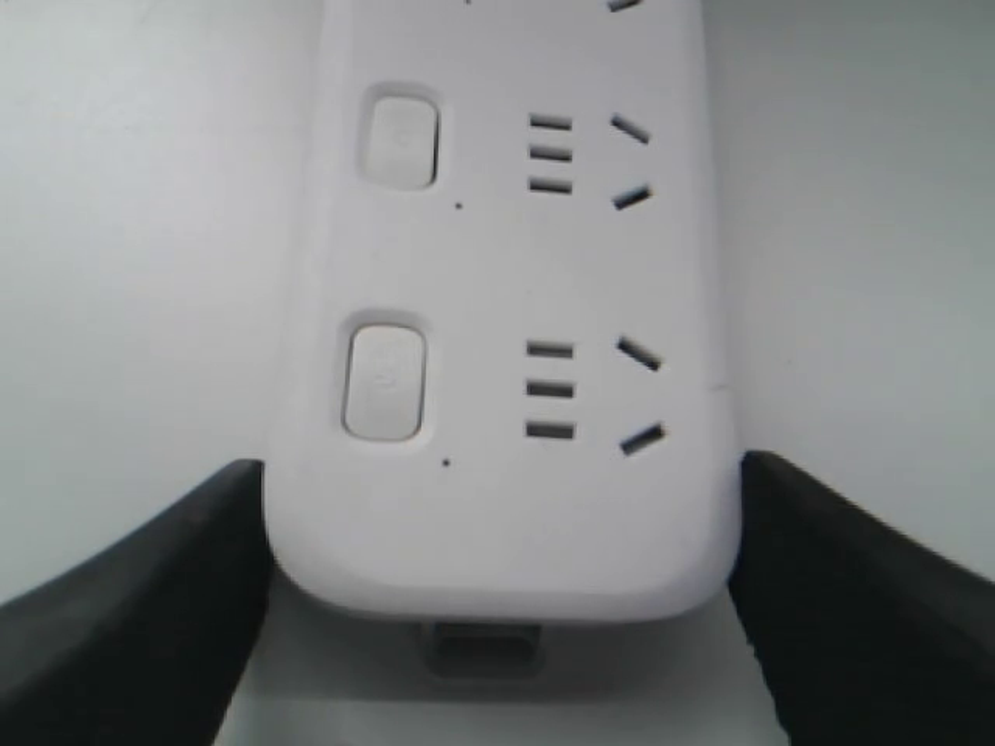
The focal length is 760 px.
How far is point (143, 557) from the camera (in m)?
0.086
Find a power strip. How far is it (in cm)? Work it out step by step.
Pixel: (506, 443)
Endpoints: (294, 310), (717, 310)
Apparent span = 717 - 294 = 423 px
Actual span ~ 6.8 cm
Depth = focal length * actual span / apparent span = 760 * 6.8 / 423 = 12.2 cm
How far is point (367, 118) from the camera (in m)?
0.128
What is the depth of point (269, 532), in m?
0.106
